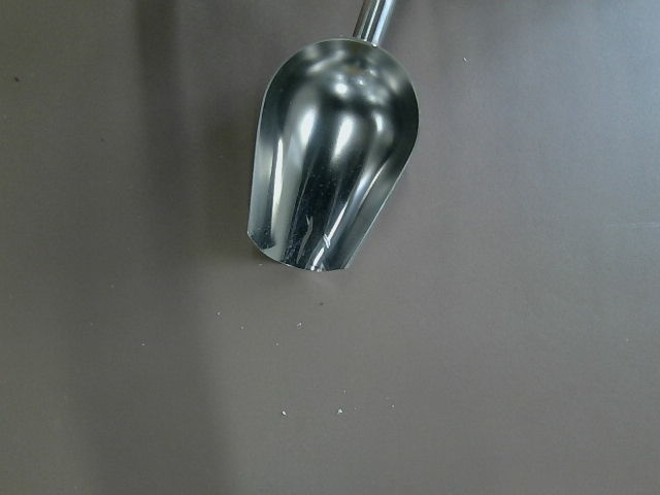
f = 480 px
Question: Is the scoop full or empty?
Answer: It looks empty.

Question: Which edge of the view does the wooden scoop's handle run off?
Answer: The scoop is shiny metal rather than wood, and its handle runs off the top edge.

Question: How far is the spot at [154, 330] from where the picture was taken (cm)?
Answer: I'd estimate 32.1 centimetres.

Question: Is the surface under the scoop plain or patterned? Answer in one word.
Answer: Plain

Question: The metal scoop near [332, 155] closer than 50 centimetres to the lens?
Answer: Yes

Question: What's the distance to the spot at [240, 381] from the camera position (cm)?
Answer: Close to 32.8 centimetres.

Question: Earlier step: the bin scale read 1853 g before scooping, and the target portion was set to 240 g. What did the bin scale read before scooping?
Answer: The bin scale read 1853 g before scooping.

